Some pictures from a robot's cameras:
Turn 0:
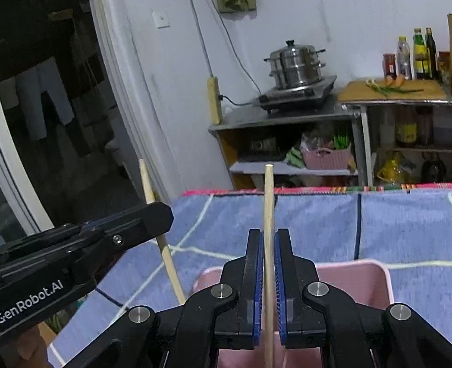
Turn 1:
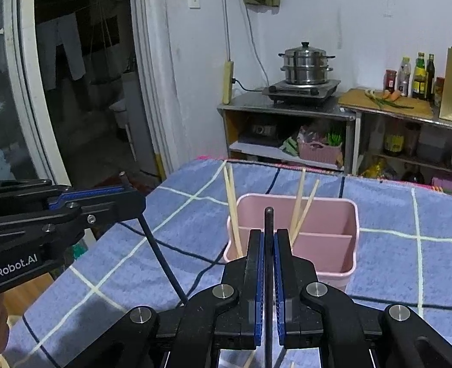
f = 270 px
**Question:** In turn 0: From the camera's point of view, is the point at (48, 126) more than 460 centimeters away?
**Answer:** no

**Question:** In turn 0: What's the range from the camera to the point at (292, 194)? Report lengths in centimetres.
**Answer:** about 49.6 centimeters

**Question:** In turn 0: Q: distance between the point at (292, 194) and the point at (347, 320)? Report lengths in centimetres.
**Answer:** about 44.5 centimeters

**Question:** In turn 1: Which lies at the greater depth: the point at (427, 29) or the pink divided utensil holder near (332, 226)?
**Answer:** the point at (427, 29)

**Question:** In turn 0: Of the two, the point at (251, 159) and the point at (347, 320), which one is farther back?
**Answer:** the point at (251, 159)

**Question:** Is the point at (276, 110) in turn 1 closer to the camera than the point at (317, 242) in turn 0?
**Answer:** no

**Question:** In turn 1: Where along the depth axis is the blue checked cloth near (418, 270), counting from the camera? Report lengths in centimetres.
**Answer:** about 32.1 centimeters

